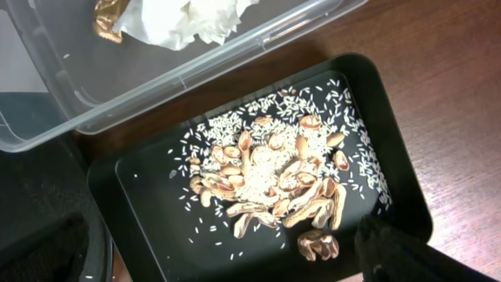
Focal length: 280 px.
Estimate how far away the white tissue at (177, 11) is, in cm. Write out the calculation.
Physical size ~ 11.4 cm
Edges: (118, 20), (258, 0)
Apparent size = sqrt((258 - 118)**2 + (20 - 0)**2) = 141 px
Distance from the camera = focal length * physical size / apparent size = 280 * 11.4 / 141 = 22.6 cm
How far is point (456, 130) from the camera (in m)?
0.277
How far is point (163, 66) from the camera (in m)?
0.278
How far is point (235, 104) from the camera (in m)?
0.281
